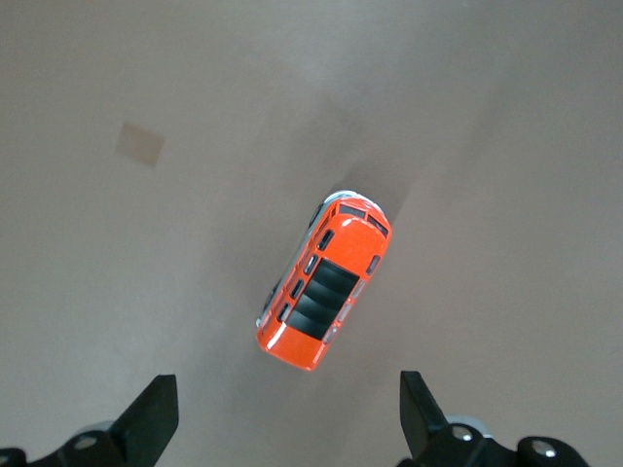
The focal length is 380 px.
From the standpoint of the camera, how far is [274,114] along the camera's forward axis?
0.26 m

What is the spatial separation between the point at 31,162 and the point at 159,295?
0.13 m

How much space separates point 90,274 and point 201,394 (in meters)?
0.13

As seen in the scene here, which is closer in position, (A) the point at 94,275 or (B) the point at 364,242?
(B) the point at 364,242

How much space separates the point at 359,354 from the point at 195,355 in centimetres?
13.2

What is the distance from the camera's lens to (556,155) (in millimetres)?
279

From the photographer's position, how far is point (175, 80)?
25.5cm

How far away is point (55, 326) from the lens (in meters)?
0.29

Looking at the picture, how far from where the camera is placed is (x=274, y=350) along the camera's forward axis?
0.25 m

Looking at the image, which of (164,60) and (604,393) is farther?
(604,393)

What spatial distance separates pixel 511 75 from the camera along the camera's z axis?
265 millimetres

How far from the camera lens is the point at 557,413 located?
0.33m

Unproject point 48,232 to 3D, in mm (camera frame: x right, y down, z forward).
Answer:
(-194, -4, 272)

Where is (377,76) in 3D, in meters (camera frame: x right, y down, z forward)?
(0.044, -0.112, 0.261)

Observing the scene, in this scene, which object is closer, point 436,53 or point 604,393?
point 436,53

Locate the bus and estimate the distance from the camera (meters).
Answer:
(325,288), 0.238 meters

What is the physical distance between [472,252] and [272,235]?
0.16 meters

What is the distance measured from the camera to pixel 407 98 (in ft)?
0.87
